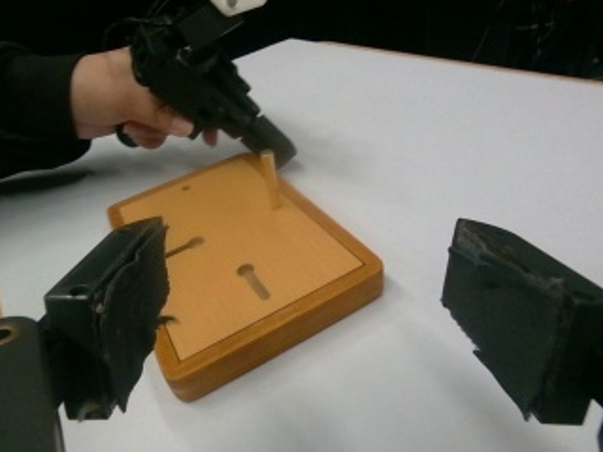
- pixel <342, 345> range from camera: 20.3 centimetres
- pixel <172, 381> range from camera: 17.3 centimetres
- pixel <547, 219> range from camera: 25.9 centimetres
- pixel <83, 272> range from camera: 6.8 centimetres
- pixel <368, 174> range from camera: 32.2 centimetres
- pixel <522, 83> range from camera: 41.7 centimetres
